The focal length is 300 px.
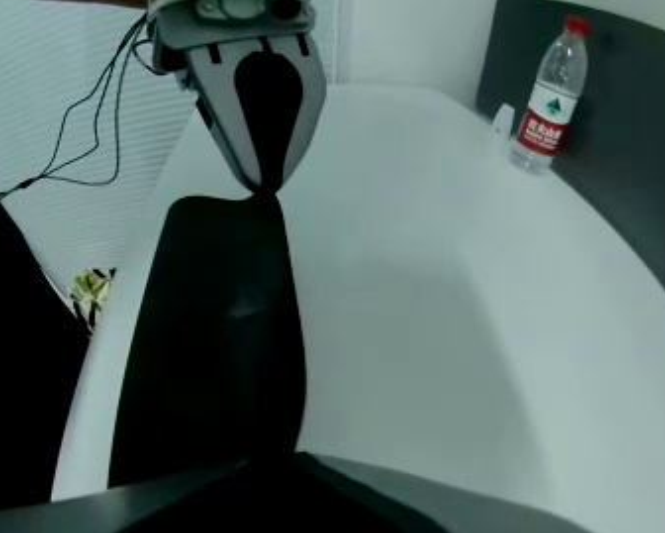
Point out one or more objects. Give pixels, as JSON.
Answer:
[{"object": "water bottle", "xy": [551, 98]}]

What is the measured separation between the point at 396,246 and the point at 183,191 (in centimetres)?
24.7

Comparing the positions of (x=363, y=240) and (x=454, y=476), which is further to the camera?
(x=363, y=240)

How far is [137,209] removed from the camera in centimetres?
89.6

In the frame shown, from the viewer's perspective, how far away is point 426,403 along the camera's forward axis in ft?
0.552

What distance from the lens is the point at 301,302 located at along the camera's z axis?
8.54 inches

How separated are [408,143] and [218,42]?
1.155 feet

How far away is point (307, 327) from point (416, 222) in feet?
0.546

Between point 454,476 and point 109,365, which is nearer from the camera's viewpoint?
point 454,476

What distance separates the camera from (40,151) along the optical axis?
2.187 feet

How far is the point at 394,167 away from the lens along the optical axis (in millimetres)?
387

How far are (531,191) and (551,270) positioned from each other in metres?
0.166

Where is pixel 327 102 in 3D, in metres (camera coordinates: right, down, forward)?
(-0.003, -0.348, 0.605)

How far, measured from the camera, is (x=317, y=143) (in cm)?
43.1

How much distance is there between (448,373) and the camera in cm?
18.4

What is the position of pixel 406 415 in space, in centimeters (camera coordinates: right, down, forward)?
(4.6, 8.6, 16.2)

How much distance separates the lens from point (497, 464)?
0.469 feet

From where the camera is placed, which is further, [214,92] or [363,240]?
[363,240]
